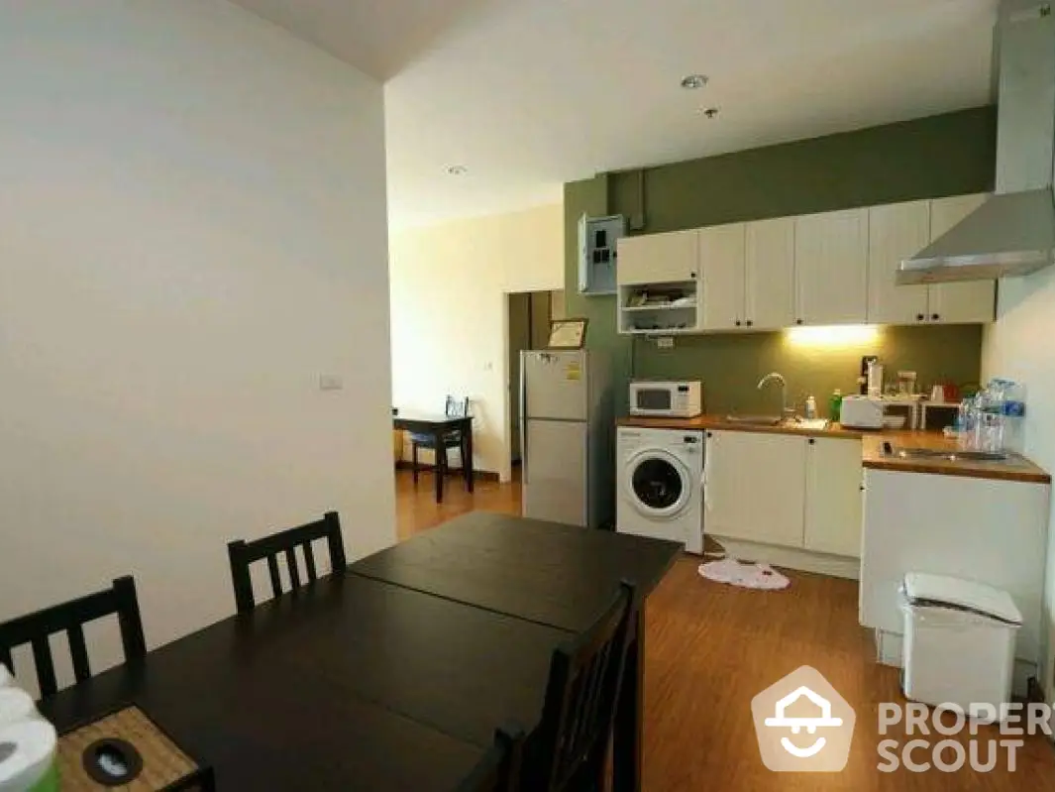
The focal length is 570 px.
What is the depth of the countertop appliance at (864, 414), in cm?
339.1
